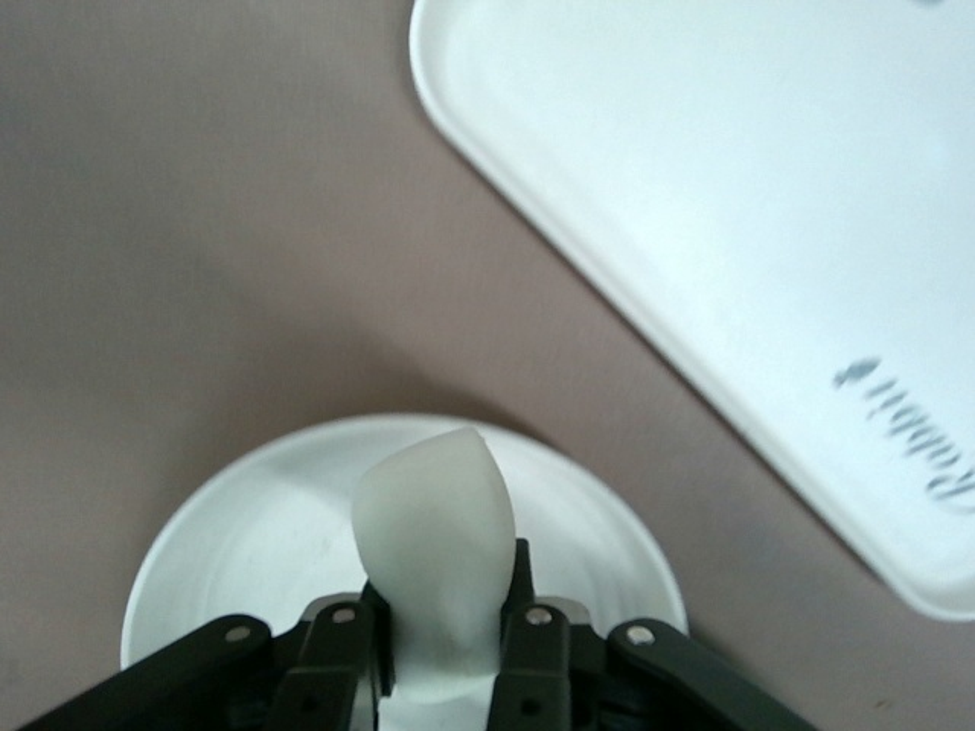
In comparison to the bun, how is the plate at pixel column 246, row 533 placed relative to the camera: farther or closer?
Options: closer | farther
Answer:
farther
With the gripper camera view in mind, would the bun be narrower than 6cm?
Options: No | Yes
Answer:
Yes
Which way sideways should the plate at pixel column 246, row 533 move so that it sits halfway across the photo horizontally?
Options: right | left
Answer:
right
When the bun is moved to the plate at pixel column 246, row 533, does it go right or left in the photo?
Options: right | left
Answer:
left
